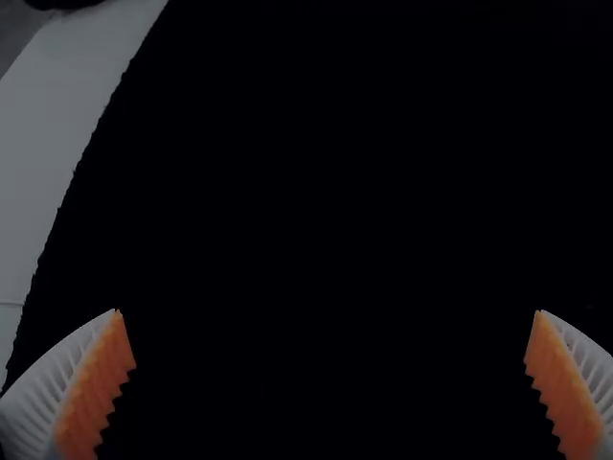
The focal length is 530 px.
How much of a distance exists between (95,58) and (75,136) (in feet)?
0.45

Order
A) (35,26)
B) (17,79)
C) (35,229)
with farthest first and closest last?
(35,26) > (17,79) > (35,229)

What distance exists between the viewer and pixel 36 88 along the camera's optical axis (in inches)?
17.49

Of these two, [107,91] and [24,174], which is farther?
[107,91]

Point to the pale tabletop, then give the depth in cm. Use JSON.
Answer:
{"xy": [57, 144], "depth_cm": 37.9}

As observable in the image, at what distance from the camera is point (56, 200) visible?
337 millimetres

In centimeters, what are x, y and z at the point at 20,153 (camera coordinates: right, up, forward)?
(-27.4, 7.5, 37.7)

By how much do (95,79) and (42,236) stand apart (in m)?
0.20

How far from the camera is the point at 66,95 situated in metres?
0.43

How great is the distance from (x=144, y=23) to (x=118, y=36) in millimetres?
35

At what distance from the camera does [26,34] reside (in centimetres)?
54.3

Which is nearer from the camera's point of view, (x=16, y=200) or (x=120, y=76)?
(x=16, y=200)

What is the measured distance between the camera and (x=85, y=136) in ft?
1.25

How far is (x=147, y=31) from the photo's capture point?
49.6 centimetres

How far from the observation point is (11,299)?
285mm

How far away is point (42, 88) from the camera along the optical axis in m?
0.44

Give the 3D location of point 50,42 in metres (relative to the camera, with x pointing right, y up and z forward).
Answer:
(-0.349, 0.242, 0.513)

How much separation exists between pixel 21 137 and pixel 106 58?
0.13 metres
